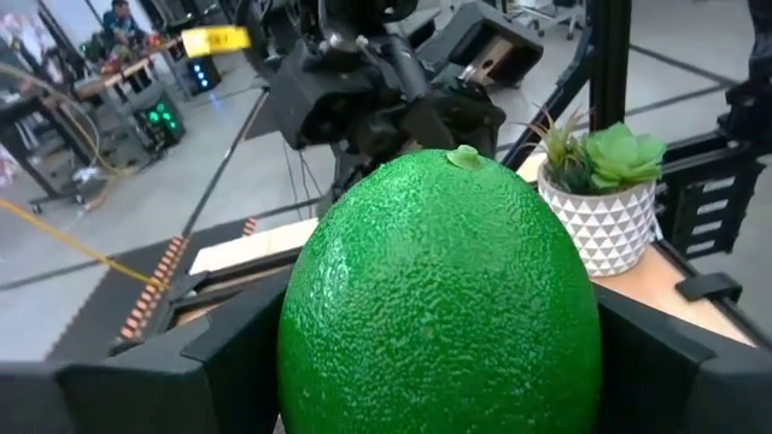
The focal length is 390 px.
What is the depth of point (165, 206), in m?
3.098
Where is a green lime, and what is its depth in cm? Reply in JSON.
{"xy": [440, 300], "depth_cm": 6.5}
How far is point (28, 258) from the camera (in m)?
3.007
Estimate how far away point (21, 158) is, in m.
3.602
